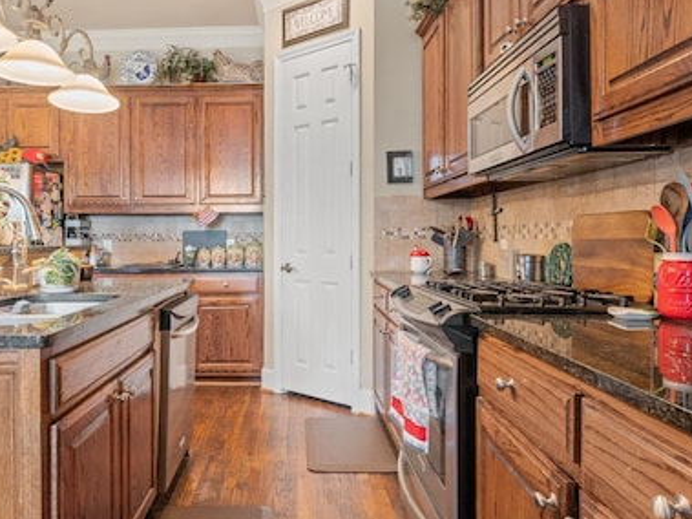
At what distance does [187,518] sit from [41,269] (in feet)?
3.91

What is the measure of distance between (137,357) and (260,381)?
2.60 metres

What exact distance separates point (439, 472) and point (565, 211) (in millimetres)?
1260

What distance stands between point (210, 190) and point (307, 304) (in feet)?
4.60

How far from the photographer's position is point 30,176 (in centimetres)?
422

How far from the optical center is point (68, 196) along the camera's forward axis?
4.62 meters

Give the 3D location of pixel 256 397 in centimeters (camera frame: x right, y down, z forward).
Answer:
(-66, 99, 408)

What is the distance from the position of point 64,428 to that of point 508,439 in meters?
1.03

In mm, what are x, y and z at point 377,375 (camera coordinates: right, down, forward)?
(163, 682, 3465)

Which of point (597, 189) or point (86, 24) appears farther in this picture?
point (86, 24)

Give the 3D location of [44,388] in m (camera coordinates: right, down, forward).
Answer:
(-0.67, 0.29, 1.19)

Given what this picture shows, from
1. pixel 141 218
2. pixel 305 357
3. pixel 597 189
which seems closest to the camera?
pixel 597 189

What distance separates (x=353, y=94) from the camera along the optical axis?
149 inches

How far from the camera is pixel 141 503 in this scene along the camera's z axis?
1975 millimetres

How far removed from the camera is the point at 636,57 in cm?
145

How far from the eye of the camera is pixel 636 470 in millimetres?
912

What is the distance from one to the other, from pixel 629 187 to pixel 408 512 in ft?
4.66

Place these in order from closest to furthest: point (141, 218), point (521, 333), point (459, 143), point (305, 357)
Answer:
point (521, 333)
point (459, 143)
point (305, 357)
point (141, 218)

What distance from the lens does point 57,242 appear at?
4.74 meters

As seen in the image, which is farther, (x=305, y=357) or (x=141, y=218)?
(x=141, y=218)

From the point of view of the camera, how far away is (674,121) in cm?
136

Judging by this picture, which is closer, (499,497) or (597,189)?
(499,497)

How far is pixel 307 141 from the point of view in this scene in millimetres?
4030
